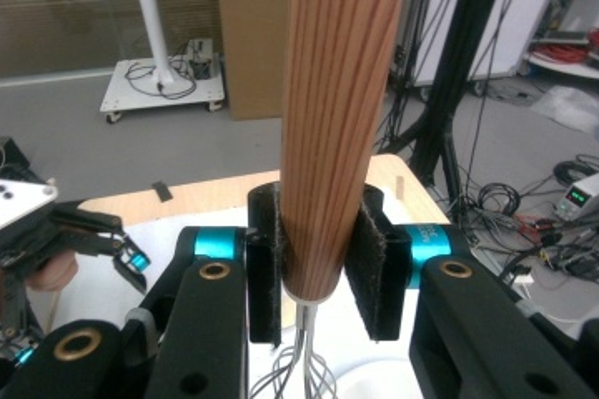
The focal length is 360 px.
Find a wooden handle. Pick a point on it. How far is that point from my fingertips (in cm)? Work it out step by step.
Where the fingertips would meet: pixel (303, 225), depth ≈ 11.2 cm
Wooden handle: pixel (341, 29), depth ≈ 6.0 cm
Forward = object depth - fingertip depth = 6.0 - 11.2 = -5.2 cm
Right of the fingertips ≈ 0.2 cm
Down from the fingertips ≈ -3.7 cm
Total distance = √(forward² + right² + down²) = √((-5.2)² + 0.2² + (-3.7)²) = 6.4 cm
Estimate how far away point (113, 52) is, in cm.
237.0
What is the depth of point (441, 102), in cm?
130.9
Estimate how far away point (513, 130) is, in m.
1.902
